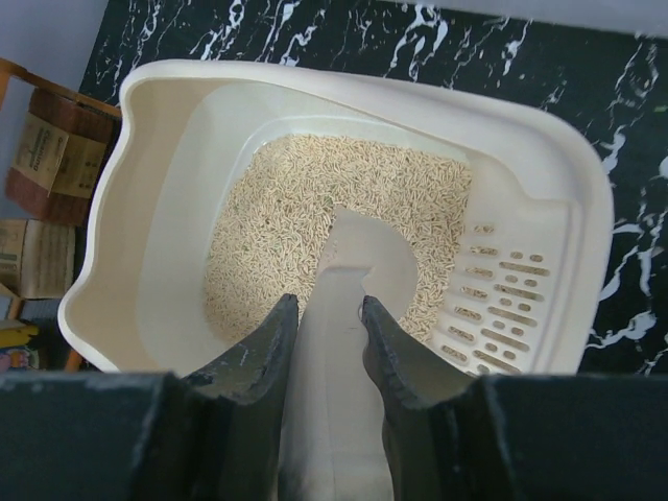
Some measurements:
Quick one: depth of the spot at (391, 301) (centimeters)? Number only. 18.4
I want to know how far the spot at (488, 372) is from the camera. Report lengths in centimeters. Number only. 21.7
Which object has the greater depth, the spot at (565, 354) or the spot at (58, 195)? spot at (58, 195)
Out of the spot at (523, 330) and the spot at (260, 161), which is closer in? spot at (523, 330)
